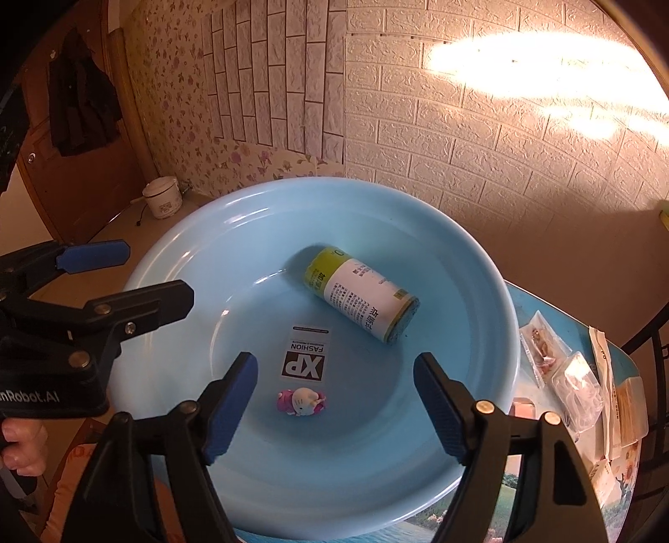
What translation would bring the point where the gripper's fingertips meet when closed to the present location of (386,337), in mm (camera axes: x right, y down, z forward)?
(38, 2, 58)

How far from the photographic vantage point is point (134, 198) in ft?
4.864

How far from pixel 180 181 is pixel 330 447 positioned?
1.778 m

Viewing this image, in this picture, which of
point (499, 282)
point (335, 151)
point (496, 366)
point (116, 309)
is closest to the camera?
point (116, 309)

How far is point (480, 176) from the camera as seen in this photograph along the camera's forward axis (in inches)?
19.85

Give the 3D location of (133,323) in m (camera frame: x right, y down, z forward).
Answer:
(-0.077, 0.014, 0.075)

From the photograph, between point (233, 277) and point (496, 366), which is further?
point (233, 277)

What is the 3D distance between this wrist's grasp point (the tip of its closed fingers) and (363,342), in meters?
0.092

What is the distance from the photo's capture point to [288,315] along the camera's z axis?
0.235m

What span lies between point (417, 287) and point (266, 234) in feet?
0.474

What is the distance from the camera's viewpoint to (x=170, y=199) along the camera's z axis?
126.1 cm

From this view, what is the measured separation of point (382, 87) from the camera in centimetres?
47.7

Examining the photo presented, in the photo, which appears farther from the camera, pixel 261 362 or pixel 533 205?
pixel 533 205

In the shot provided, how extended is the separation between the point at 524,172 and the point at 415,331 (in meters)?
0.521

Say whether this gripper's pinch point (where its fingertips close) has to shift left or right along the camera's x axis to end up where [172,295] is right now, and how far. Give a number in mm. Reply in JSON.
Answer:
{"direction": "left", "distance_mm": 74}

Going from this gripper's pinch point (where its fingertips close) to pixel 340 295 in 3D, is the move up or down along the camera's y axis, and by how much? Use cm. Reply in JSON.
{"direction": "up", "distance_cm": 2.9}

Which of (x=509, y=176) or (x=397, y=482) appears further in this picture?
(x=509, y=176)

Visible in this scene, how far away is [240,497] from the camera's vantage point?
0.072 metres

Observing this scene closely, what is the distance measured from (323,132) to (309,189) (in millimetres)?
576

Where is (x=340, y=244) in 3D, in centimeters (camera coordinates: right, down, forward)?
(0.5, -4.0, 24.2)

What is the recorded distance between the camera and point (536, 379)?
186 mm

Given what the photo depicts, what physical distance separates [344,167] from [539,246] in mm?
605

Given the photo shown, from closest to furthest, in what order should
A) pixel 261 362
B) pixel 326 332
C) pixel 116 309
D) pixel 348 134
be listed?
pixel 116 309
pixel 261 362
pixel 326 332
pixel 348 134

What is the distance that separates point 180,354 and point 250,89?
2.940 feet

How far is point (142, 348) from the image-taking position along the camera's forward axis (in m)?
0.125

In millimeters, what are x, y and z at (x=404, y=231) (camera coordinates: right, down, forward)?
(59, -47, 208)

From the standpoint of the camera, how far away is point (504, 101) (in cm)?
34.5
